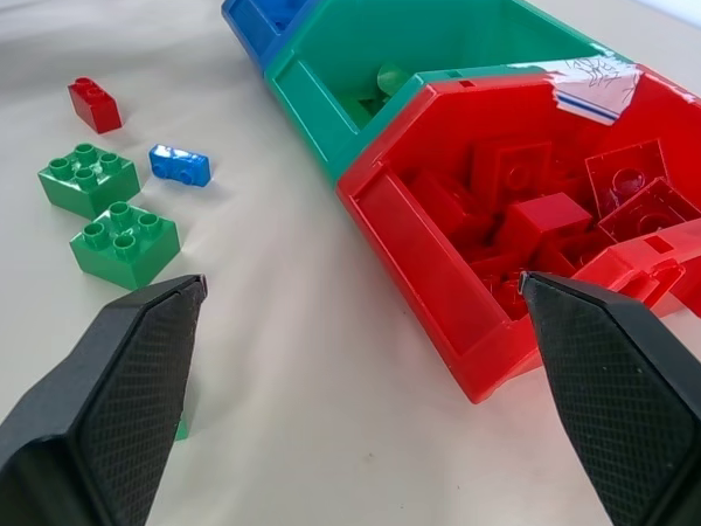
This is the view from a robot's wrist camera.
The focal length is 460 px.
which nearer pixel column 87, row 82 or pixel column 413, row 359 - Pixel column 413, row 359
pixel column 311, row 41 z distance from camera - 27.7 centimeters
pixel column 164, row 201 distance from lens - 24.3 centimeters
